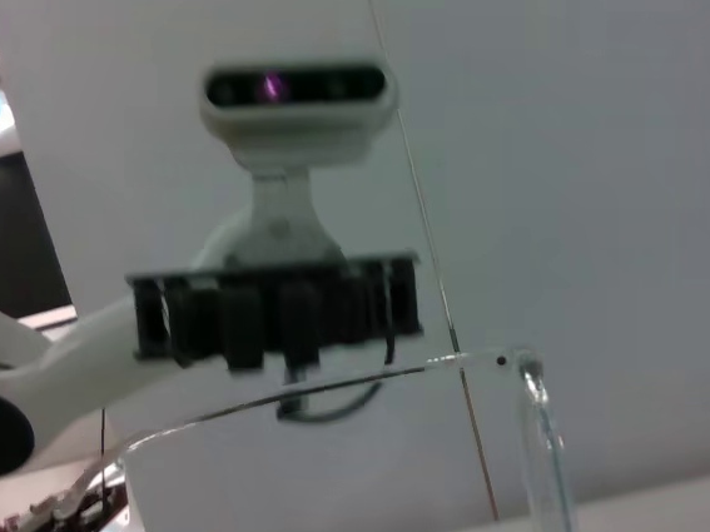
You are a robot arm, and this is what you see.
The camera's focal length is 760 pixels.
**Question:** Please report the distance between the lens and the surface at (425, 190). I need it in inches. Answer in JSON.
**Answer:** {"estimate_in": 29.9}

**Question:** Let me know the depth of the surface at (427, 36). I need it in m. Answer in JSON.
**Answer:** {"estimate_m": 0.724}

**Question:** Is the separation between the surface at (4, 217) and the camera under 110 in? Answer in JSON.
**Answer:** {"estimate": false}

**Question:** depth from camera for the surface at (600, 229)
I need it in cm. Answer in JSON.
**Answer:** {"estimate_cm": 75.0}

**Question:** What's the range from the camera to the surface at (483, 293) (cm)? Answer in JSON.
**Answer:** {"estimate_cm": 77.5}

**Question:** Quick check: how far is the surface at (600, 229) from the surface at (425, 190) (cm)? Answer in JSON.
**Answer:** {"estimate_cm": 17.8}

